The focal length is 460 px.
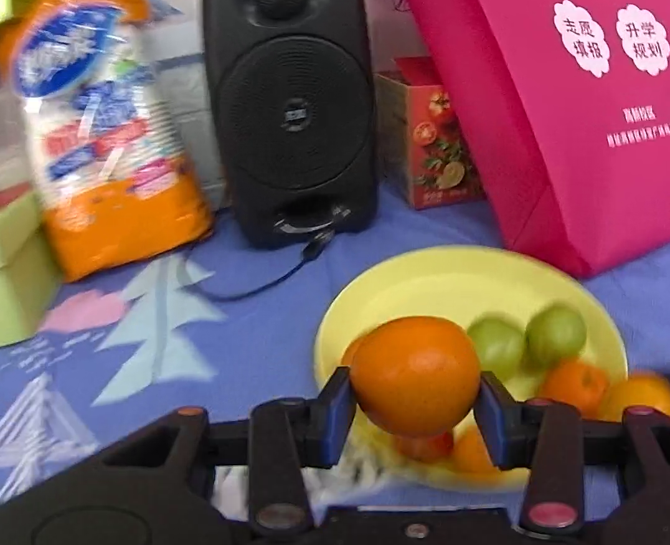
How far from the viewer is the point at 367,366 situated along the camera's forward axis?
0.135 m

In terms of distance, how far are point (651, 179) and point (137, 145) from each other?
43.8 cm

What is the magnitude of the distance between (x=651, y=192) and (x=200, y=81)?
16.94 inches

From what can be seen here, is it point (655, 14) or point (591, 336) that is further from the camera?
point (655, 14)

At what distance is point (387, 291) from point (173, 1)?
1.100ft

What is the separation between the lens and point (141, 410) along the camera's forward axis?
0.848 feet

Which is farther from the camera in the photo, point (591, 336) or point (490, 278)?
point (490, 278)

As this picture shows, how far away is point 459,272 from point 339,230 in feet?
0.376

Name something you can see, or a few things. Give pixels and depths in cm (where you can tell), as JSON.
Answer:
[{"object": "yellow plate", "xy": [441, 274], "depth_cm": 32.6}, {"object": "big orange", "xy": [415, 375], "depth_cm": 12.7}, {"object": "small orange", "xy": [644, 394]}]

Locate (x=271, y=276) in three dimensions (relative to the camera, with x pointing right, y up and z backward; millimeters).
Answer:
(-49, -3, -357)

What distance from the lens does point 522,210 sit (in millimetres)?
313

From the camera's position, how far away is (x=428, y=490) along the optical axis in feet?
0.677

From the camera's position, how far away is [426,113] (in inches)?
14.48

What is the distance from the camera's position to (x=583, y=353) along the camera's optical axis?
0.255 metres

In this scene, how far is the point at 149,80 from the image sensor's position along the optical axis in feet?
1.163

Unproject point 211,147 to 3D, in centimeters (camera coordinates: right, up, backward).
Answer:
(-12.9, 12.5, -45.2)

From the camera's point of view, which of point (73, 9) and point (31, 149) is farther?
point (31, 149)

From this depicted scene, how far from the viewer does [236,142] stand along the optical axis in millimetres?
335
